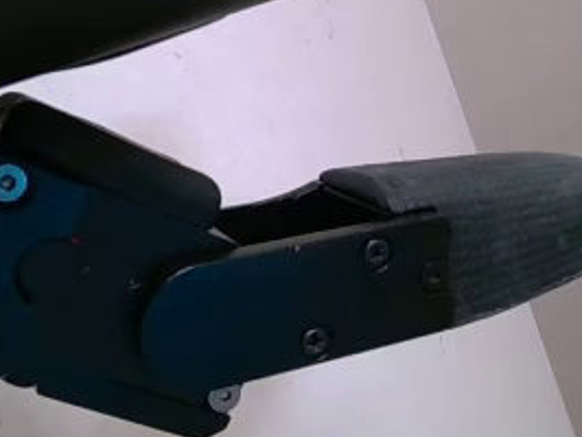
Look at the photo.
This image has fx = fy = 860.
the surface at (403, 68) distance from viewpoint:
45.5 cm.
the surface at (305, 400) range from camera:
31.5 cm.
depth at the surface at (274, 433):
29.2 cm.
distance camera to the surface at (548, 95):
52.0 cm.
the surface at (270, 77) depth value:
31.8 cm.
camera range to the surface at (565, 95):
51.7 cm.
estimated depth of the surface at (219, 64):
28.7 cm.
